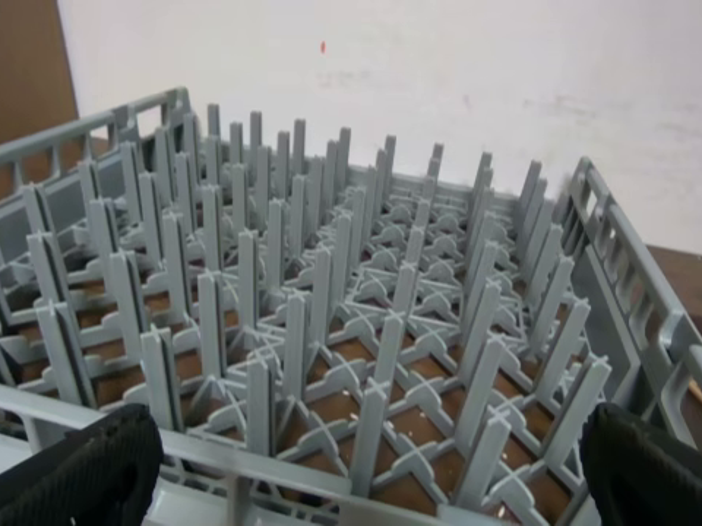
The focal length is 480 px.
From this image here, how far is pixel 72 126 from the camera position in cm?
42.3

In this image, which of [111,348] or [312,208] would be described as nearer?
[111,348]

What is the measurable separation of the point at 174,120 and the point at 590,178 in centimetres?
47.0

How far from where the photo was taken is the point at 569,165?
0.552 m

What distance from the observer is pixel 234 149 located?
57.6 centimetres

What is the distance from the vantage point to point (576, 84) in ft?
1.673

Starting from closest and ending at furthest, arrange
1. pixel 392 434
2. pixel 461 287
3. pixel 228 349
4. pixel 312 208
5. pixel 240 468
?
pixel 240 468
pixel 392 434
pixel 228 349
pixel 461 287
pixel 312 208

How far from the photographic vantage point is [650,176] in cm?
53.7

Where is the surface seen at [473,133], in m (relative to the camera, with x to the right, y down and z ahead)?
(0.146, -0.154, 0.560)

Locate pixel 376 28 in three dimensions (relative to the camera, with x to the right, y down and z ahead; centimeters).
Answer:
(2.9, -26.4, 53.1)

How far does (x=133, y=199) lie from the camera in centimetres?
47.9

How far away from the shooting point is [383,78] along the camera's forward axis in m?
0.555

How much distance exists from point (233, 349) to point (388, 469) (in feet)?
0.436

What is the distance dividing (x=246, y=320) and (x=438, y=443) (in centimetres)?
15.5

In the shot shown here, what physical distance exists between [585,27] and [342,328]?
0.404 meters

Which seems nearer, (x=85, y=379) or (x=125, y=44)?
(x=85, y=379)

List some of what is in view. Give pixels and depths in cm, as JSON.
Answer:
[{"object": "pegs", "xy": [322, 290], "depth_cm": 33.7}]

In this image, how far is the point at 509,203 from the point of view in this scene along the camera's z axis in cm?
56.4
